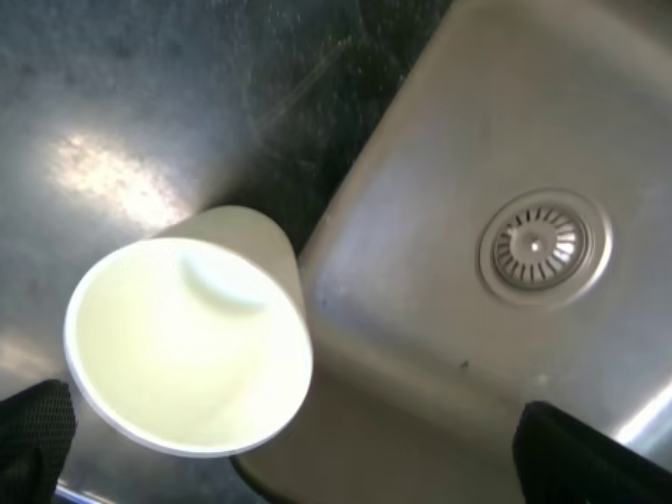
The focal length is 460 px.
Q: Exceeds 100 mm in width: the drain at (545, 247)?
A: No.
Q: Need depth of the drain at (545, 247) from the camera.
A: I'd say 219 mm.
